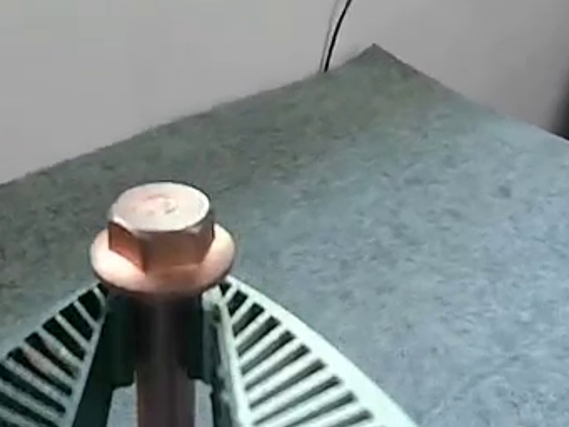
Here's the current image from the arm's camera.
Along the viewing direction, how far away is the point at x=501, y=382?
The distance from the camera to the point at x=501, y=382 is 16.2 inches.
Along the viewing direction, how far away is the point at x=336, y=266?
The distance from the camera to the point at x=336, y=266 is 18.7 inches.
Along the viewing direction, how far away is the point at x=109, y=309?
The distance from the camera to the point at x=109, y=309 is 4.4 inches.
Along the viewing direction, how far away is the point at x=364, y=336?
The distance from the camera to the point at x=364, y=336 is 16.8 inches.
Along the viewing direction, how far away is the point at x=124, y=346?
The distance from the camera to the point at x=124, y=346 is 4.4 inches.
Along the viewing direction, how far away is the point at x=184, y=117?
The distance from the camera to the point at x=184, y=117 is 23.4 inches.
